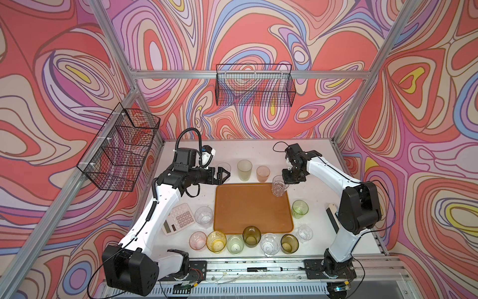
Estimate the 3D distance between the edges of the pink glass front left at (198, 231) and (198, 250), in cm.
9.4
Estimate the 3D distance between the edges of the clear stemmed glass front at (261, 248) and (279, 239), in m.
0.103
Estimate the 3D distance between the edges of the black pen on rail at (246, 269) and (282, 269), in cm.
14.9
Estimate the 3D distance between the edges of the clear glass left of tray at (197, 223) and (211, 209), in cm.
9.7
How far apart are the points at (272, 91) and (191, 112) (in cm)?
49.8
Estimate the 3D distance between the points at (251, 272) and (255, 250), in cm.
8.7
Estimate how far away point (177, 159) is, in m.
0.592
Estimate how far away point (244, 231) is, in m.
0.762
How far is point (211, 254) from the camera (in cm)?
79.2
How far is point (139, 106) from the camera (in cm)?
102.1
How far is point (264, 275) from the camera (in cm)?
74.4
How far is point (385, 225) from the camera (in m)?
0.849
